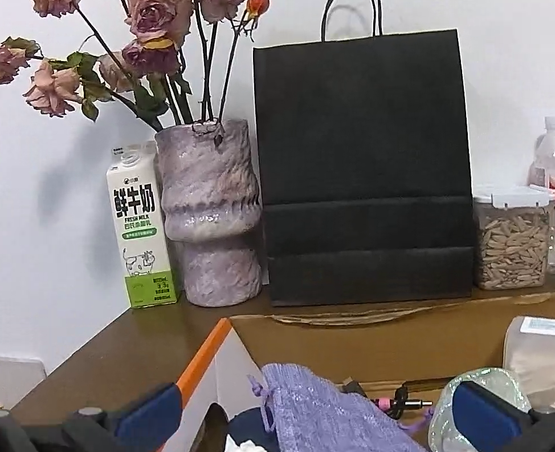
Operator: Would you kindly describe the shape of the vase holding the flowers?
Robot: The vase is roughly cylindrical, with a narrowed waist below the middle.
Operator: Depth reading at the spot at pixel x=158, y=414?
Robot: approx. 121 mm
Operator: Estimate how far from the lens the spot at pixel x=201, y=379 is.
Robot: approx. 245 mm
Operator: What's the distance to the purple knitted pouch @ x=356, y=446 from the camera position?
Robot: approx. 182 mm
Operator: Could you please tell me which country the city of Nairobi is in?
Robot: Nairobi is in Kenya.
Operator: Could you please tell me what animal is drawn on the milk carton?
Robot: The carton has a simple line drawing of a cow on it.
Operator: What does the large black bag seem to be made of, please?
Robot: The black bag seems to be made of paper.
